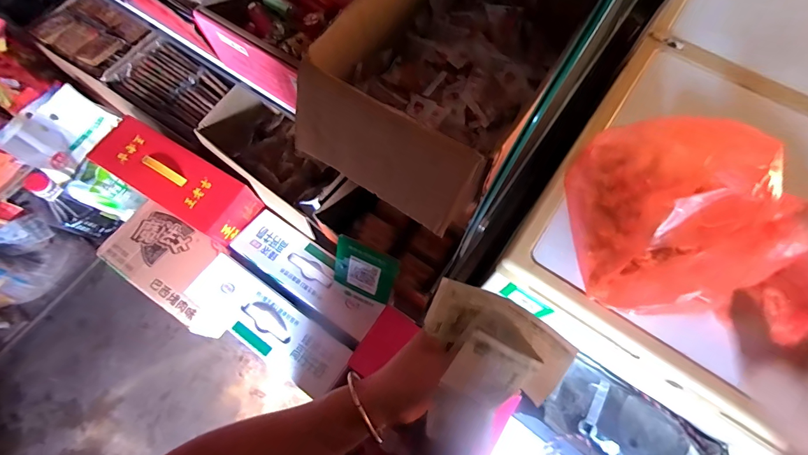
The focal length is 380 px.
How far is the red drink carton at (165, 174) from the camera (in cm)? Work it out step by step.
Edges: (105, 137), (248, 223)
Physical size ≈ 36.7 cm
Apparent size = sqrt((248 - 105)^2 + (223 - 137)^2) = 167 px
Distance from the camera = focal length * physical size / apparent size = 380 * 36.7 / 167 = 83.5 cm
